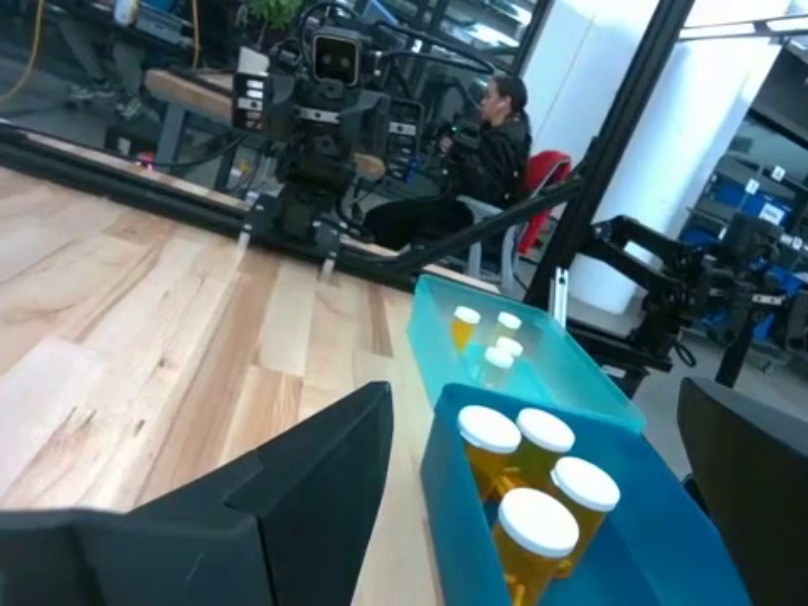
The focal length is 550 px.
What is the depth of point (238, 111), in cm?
54.0
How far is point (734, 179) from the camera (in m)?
4.80
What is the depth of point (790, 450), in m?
0.07
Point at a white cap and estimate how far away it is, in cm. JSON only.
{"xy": [539, 524], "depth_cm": 29.5}
